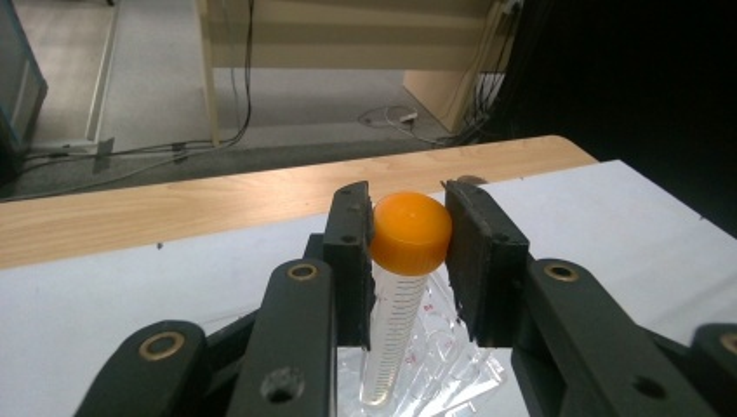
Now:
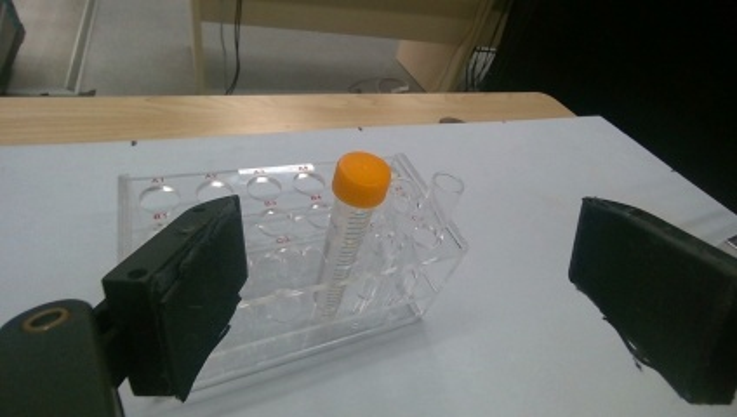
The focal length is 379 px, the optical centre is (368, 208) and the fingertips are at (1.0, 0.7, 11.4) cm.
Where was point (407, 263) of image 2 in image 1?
[443, 406]
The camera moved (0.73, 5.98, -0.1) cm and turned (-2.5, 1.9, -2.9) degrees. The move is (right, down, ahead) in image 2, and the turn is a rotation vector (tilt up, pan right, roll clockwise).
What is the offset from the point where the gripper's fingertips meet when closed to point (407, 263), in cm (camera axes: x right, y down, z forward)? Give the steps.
Match in image 1: (443, 406)
Lens distortion: small
Without the rotation = (443, 406) rotated by (2.5, -1.9, 2.9) degrees = (419, 388)
Parallax in y = 388 − 263 = 125 px
Pixels from centre = 388 − 208 = 180 px
Depth = (focal length × move down − pixels from centre × move ahead) ÷ parallax = (379 × 5.98 − 180 × (-0.1)) ÷ 125 = (2266.42 − (-18)) ÷ 125 = 2284.42 ÷ 125 = 18.3 cm
Right of the camera = (x − centre x) × depth ÷ focal length = (407 − 368) × 18.3 ÷ 379 = 1.9 cm
Down from the camera = (y − centre y) × depth ÷ focal length = (263 − 208) × 18.3 ÷ 379 = 2.7 cm
From the fingertips = (right, down, depth) − fingertips = (1.9, 2.7, 18.3) − (1.0, 0.7, 11.4) = (0.9, 2.0, 6.9) cm
Would closing now pinch that exact spot? no
